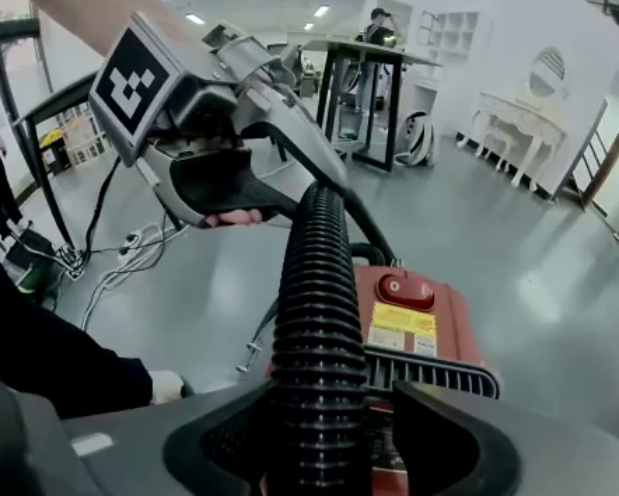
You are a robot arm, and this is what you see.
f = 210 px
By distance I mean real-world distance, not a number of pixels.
- Euclidean distance the spot at (x=311, y=132) to the spot at (x=434, y=321): 18.9 centimeters
- the spot at (x=311, y=356) to the spot at (x=230, y=150) straight line: 17.2 centimeters
- pixel of the vacuum: (x=415, y=318)
